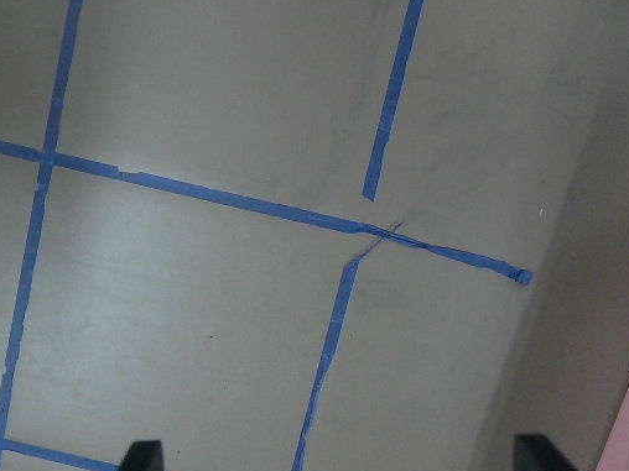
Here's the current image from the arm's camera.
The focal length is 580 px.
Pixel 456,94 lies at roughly 0.42 m from the camera.
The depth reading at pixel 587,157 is 0.43 m.
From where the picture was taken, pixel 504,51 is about 0.42 m away.
